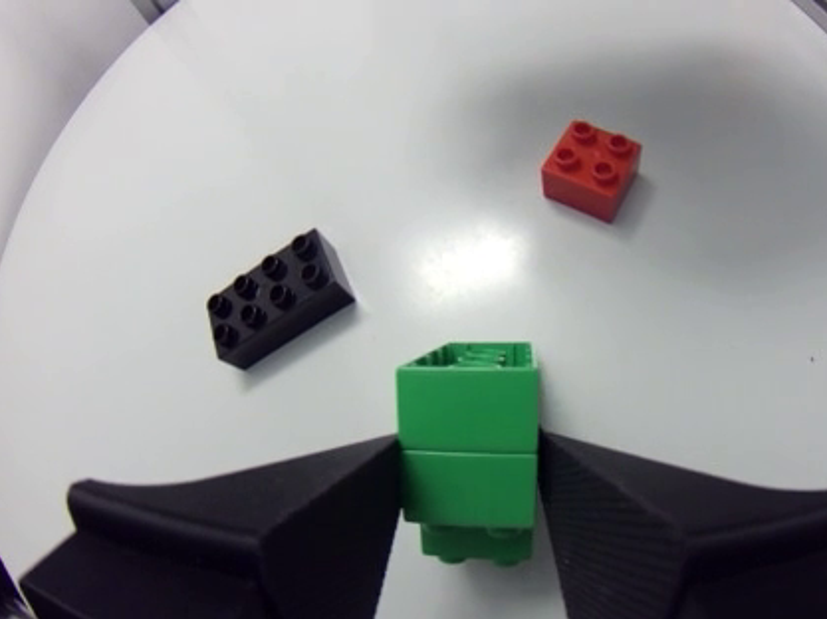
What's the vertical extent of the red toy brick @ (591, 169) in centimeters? Roughly 2.2 centimeters
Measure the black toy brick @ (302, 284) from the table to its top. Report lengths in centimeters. Roughly 2.3 centimeters
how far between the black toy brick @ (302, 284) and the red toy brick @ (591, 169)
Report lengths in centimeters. Roughly 12.2 centimeters
